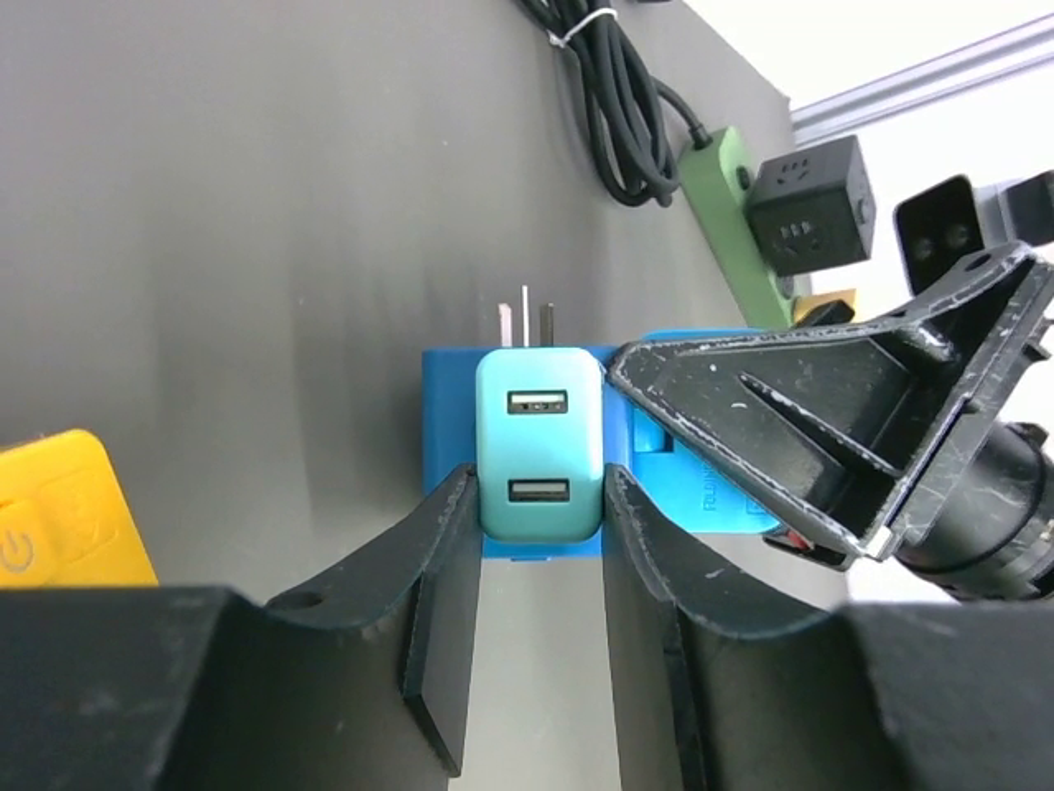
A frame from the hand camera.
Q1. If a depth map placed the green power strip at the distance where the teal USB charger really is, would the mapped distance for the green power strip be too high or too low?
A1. Too low.

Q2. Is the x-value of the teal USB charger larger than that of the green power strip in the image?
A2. No.

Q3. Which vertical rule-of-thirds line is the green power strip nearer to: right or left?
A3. Right.

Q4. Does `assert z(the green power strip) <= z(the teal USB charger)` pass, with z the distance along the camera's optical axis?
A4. No.

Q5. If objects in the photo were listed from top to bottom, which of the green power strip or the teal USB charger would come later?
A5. The teal USB charger.

